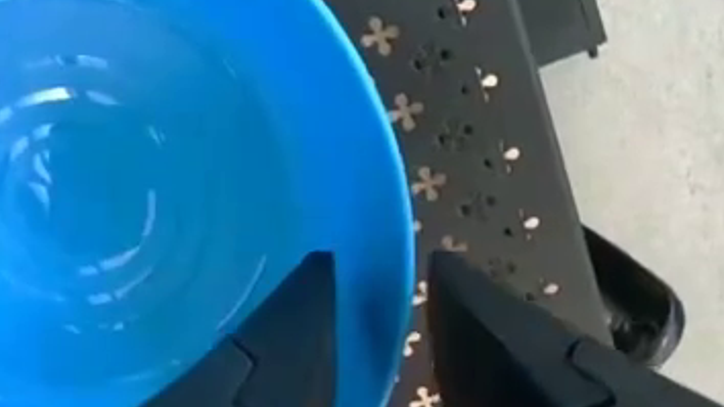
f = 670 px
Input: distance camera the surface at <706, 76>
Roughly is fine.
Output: Approximately 47 inches.
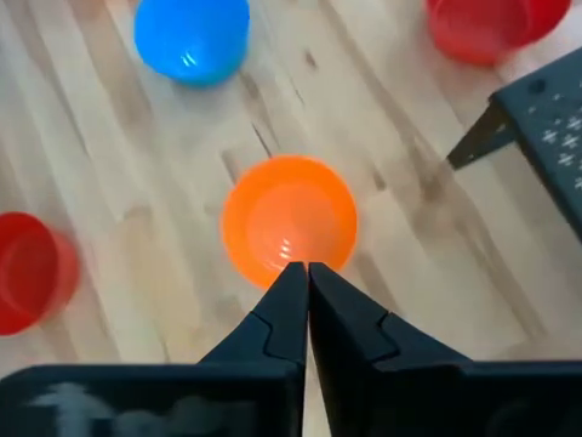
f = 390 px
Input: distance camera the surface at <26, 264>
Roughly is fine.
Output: Approximately 16 inches.
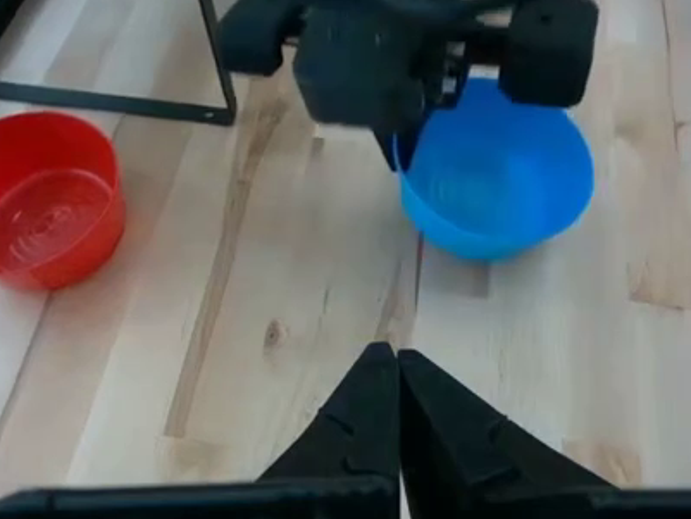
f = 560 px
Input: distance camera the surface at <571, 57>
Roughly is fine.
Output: Approximately 10 inches.
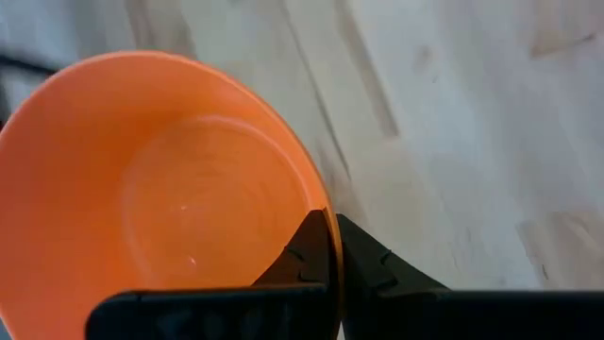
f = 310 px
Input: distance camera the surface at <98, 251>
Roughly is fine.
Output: Approximately 5 inches.
